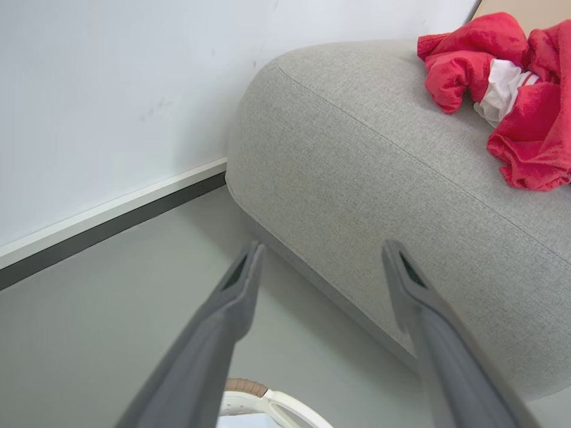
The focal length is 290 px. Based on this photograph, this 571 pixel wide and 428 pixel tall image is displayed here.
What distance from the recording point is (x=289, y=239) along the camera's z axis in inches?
17.22

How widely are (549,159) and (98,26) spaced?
1.575ft

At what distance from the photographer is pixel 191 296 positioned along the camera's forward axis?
0.48 metres

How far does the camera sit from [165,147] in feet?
1.66

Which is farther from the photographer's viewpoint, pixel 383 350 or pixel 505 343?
pixel 383 350

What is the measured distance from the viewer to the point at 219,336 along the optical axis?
7.2 cm

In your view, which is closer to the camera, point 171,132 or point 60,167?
point 60,167

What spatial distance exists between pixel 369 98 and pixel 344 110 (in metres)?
0.03

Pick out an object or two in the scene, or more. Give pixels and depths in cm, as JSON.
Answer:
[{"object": "seat", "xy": [411, 196], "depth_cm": 29.7}]

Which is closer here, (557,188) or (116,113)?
(557,188)

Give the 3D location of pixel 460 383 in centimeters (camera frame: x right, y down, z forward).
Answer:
(3.5, 3.4, 5.3)

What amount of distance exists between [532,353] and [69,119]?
0.59 metres

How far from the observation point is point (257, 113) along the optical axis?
0.39 m

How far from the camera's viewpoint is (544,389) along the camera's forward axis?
0.28m

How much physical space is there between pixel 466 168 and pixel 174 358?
0.32 m

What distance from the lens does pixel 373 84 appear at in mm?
352

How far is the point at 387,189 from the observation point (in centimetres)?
30.9

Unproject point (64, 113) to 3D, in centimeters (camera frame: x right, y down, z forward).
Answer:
(-26.1, -11.9, 36.5)
